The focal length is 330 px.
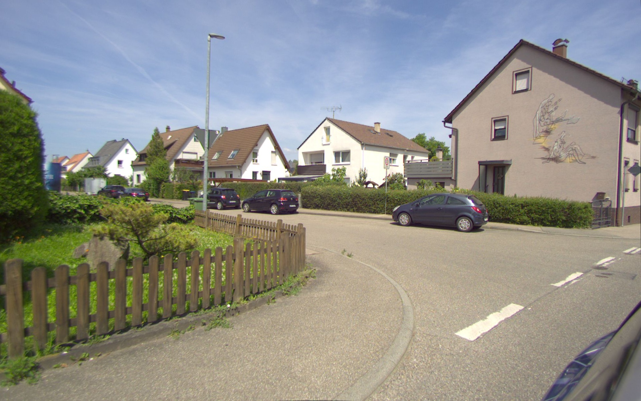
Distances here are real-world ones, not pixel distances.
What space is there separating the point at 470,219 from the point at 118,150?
2633 inches

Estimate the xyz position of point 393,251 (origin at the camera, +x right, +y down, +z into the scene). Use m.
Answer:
(2.00, 1.35, 8.52)

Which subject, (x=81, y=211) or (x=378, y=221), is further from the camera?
(x=378, y=221)

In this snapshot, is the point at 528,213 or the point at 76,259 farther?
the point at 528,213

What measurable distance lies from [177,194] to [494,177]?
28.9m

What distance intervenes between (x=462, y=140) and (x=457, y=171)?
197 centimetres

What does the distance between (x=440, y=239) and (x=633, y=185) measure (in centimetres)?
1320

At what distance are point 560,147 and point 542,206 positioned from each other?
4.94 metres

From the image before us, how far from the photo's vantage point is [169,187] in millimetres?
35257

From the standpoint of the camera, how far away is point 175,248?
5654 mm

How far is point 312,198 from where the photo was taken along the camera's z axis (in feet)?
72.4

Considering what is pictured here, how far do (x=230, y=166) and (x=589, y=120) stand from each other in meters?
35.0

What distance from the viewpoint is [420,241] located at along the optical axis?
10.2 m

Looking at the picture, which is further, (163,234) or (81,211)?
(81,211)

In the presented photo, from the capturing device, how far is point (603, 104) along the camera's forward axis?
15.7 meters

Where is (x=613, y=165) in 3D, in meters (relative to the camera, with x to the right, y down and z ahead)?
(13.82, -1.40, 15.40)

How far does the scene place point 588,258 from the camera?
26.1ft

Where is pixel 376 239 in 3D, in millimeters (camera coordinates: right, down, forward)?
(1895, 1287, 10366)

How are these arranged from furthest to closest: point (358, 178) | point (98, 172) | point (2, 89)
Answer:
point (98, 172)
point (358, 178)
point (2, 89)

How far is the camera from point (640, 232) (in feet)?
43.3

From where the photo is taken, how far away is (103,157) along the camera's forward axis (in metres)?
63.3

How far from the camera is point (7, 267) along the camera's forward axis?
4.48 m

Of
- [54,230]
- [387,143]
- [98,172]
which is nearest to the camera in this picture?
[54,230]
